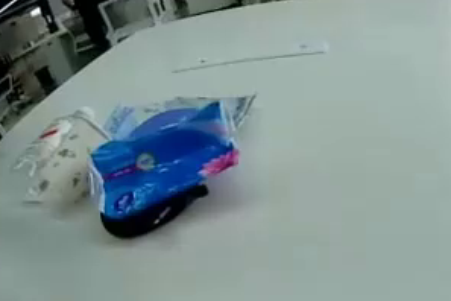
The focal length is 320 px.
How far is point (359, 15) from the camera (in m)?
0.667
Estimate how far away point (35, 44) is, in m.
3.703
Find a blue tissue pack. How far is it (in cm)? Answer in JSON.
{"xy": [181, 146], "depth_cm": 29.0}
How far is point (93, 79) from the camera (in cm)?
76.0
